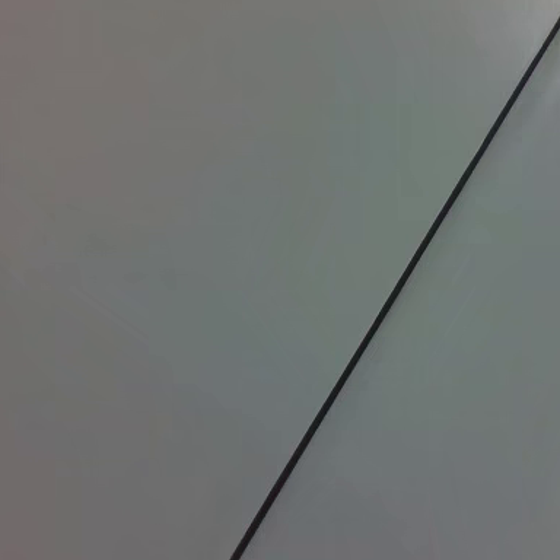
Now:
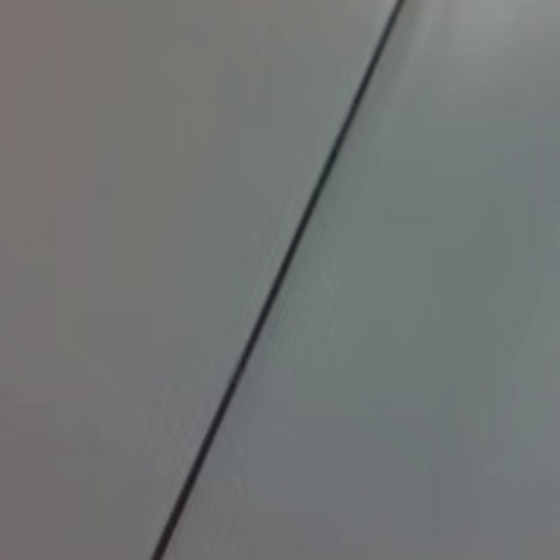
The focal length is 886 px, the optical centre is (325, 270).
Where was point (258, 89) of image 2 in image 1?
[405, 124]
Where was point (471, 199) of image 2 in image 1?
out of view
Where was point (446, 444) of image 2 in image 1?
[535, 475]
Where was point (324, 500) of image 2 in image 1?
[417, 507]
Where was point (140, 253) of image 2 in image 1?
[284, 259]
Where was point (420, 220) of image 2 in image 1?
[538, 265]
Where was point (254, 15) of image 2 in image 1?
[410, 55]
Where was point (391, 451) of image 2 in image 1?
[483, 473]
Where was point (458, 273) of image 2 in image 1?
out of view
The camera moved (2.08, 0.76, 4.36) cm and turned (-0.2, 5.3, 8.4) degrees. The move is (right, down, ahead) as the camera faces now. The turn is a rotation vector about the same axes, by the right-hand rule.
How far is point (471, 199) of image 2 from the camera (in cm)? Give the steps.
Match in image 1: out of view, so can't triangulate
Depth ≈ 47.2 cm
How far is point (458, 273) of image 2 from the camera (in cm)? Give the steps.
Match in image 1: out of view, so can't triangulate
Depth ≈ 45.2 cm
